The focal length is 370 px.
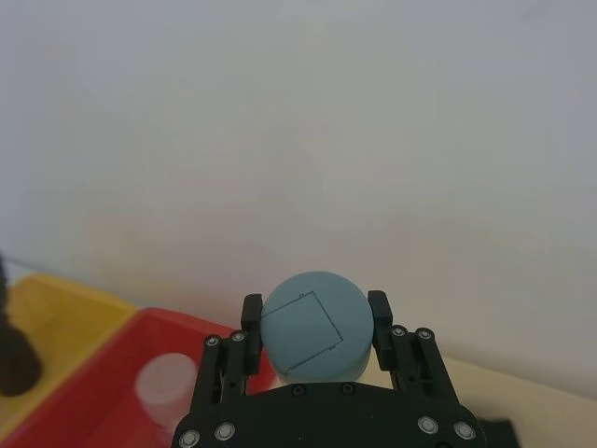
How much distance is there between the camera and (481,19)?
202 millimetres

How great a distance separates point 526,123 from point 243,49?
0.702ft

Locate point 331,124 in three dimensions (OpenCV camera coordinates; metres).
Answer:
(0.025, -0.079, 0.290)

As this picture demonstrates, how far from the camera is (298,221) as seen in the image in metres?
0.365

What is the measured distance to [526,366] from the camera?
11.99 inches

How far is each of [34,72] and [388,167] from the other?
453 mm

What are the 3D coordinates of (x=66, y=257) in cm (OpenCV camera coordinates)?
(-35.6, 5.0, 55.4)

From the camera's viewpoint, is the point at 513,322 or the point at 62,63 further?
the point at 62,63

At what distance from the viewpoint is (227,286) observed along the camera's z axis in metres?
0.486

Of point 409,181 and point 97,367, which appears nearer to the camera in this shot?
point 409,181

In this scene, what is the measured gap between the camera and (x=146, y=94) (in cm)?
38.0

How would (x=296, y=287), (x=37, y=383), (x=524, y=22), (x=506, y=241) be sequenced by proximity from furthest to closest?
(x=37, y=383) → (x=506, y=241) → (x=524, y=22) → (x=296, y=287)

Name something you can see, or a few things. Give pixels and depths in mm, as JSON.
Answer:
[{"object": "blue-capped jar", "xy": [312, 327], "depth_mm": 149}]

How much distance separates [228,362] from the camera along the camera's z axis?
138mm

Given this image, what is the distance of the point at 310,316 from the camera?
150mm

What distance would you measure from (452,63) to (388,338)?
0.171 metres

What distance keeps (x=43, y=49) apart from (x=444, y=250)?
0.481 meters

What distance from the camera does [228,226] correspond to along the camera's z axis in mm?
430
